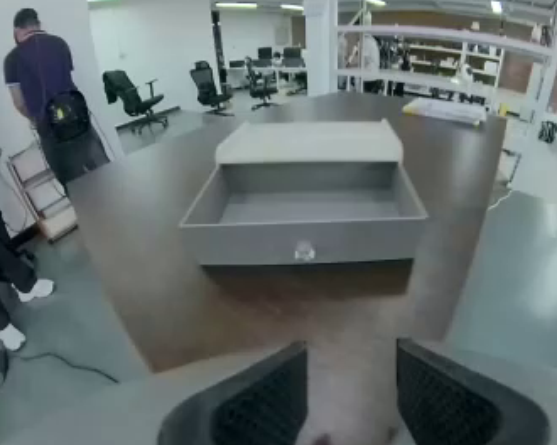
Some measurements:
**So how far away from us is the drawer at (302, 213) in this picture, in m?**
0.346 meters.

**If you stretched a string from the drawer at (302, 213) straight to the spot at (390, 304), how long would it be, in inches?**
6.8 inches.

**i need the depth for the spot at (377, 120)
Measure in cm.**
76.9 centimeters.

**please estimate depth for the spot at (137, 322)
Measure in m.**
0.257 meters.

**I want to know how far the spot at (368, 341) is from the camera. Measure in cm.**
19.6 centimeters.

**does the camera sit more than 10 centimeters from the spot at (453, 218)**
Yes.

